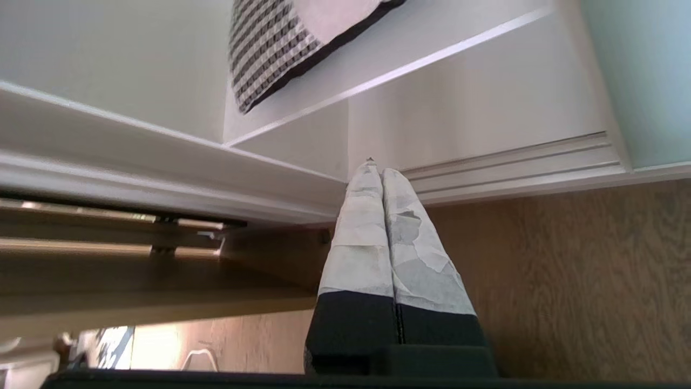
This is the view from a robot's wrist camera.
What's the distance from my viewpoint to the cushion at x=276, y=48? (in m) approximately 0.547 m
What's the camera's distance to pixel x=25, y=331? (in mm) approximately 636 mm
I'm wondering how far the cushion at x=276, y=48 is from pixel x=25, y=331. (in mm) approximately 691 mm
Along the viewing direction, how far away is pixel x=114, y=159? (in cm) approximately 65.6 cm
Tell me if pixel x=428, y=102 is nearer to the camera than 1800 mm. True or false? true
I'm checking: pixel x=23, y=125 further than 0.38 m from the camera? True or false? true
